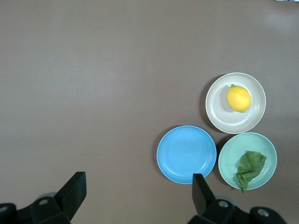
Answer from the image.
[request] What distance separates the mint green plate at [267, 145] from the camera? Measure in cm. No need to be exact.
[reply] 60 centimetres
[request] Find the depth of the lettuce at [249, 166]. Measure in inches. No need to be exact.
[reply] 24 inches
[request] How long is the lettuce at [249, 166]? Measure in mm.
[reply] 116 millimetres
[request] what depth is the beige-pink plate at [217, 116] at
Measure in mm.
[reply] 598 millimetres
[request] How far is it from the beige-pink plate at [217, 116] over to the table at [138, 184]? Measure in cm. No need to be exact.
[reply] 36 centimetres
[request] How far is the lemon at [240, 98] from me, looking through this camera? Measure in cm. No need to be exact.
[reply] 55 centimetres
